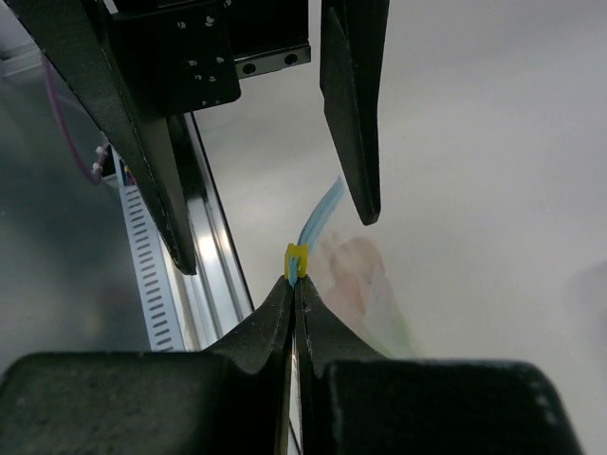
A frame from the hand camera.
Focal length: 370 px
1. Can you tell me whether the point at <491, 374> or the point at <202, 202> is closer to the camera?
the point at <491, 374>
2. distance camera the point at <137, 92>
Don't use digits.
thirteen centimetres
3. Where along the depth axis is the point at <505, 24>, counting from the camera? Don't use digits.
fifty-nine centimetres
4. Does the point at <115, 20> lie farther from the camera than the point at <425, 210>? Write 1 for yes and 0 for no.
0
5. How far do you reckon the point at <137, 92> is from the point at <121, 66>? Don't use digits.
one centimetre
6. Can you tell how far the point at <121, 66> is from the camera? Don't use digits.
twelve centimetres
